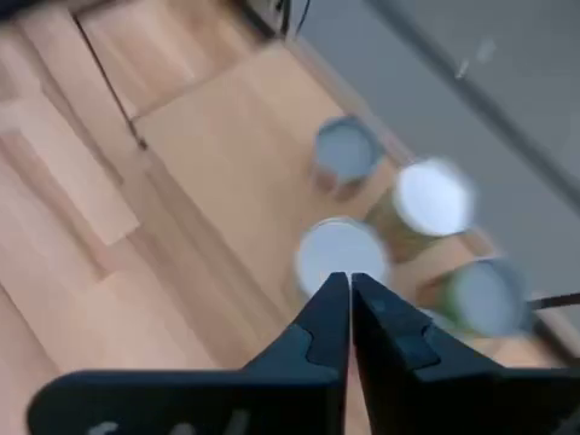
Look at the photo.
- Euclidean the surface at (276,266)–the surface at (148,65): 0.302 m.
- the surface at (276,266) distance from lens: 0.380 m.
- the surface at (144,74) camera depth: 0.487 m.
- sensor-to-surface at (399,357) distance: 0.063 m.
